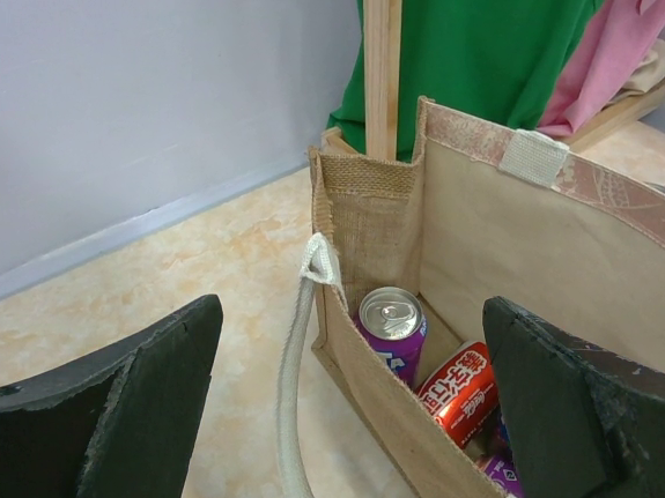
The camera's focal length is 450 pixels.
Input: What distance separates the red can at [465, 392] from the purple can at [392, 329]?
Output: 8.5 cm
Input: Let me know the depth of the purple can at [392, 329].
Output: 37.2 cm
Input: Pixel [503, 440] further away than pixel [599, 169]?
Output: yep
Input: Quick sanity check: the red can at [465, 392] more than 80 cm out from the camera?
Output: nope
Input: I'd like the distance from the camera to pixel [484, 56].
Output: 53.6 cm
